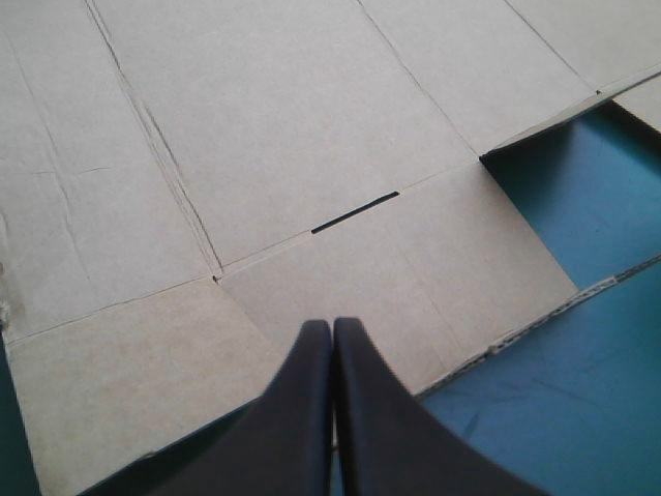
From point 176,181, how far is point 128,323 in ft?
0.263

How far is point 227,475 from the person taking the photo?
6.3 cm

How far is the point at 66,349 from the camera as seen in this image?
0.241m

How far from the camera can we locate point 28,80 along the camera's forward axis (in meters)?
0.291

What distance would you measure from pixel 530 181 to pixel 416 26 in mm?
134

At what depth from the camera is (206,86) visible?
1.006 feet

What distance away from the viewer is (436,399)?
9.98 inches

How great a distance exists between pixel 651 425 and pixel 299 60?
0.280 metres

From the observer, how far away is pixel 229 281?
26.1cm

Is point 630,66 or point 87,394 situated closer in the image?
point 87,394

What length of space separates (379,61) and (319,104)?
55 mm

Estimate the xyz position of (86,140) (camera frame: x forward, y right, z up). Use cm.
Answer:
(28.2, -13.5, 6.0)

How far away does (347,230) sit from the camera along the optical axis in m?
0.280

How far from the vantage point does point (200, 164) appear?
11.25 inches

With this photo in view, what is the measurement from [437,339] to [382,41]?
0.654 ft

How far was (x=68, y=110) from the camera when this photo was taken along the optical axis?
0.288 metres

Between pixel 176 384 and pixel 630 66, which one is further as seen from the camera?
pixel 630 66

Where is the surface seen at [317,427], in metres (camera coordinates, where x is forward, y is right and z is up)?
(0.076, -0.002, -0.026)

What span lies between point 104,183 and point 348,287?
0.142 meters

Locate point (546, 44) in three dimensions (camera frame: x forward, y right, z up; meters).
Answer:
(0.354, 0.151, 0.142)
